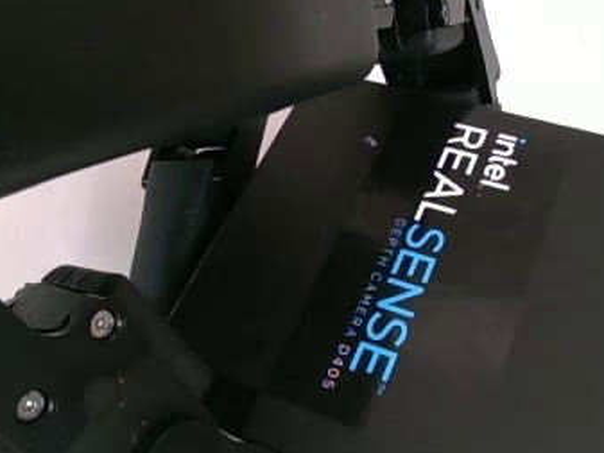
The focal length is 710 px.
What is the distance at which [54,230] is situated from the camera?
0.795 ft

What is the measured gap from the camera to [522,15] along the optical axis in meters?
0.270

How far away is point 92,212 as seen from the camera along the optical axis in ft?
0.802

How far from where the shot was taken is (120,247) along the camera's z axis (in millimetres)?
239

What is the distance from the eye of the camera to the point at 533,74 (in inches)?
10.29

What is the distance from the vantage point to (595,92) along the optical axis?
10.14 inches

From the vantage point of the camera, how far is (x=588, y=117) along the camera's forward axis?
0.254m
